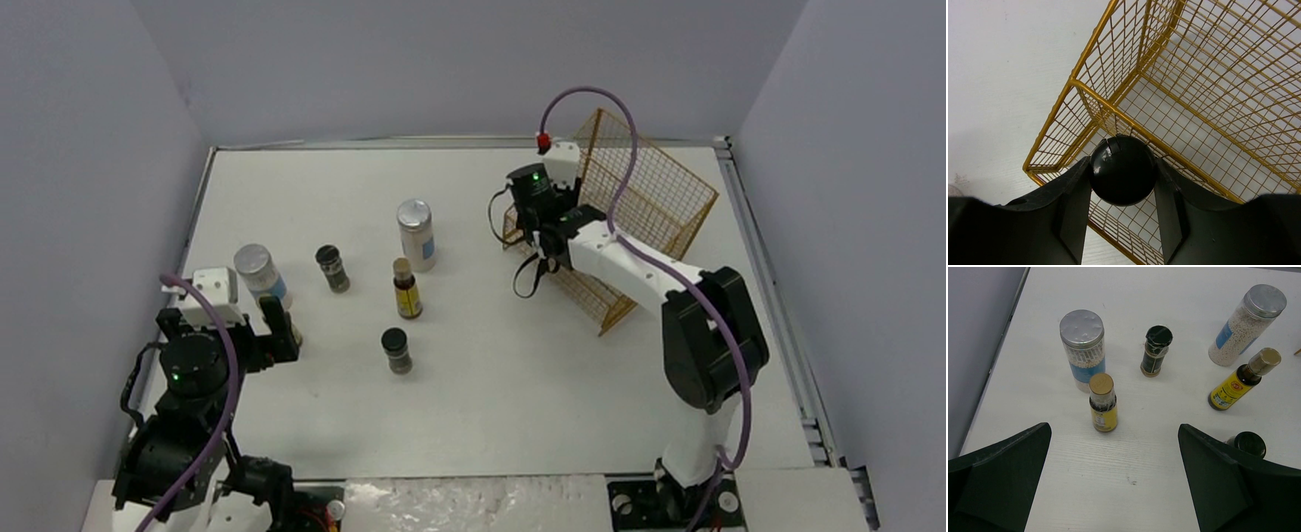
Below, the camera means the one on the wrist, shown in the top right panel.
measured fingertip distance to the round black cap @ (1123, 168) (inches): 0.7
